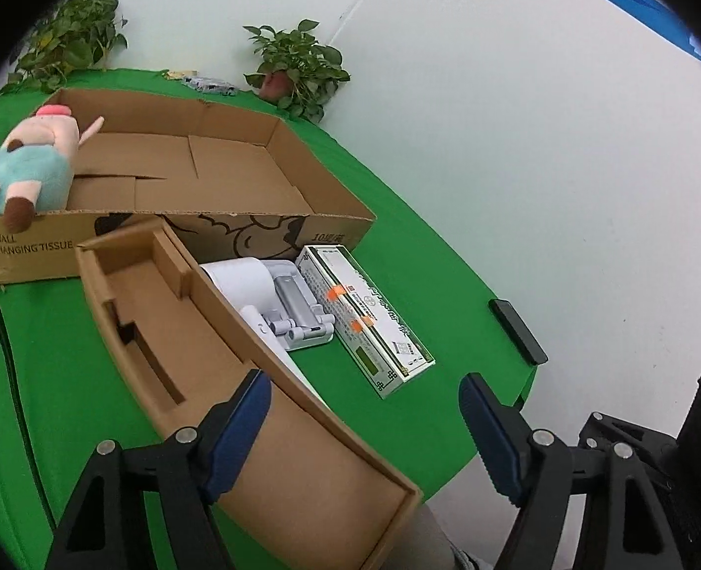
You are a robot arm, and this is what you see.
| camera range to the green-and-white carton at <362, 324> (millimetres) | 270 |
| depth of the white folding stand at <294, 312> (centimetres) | 25.8 |
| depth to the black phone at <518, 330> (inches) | 19.7 |
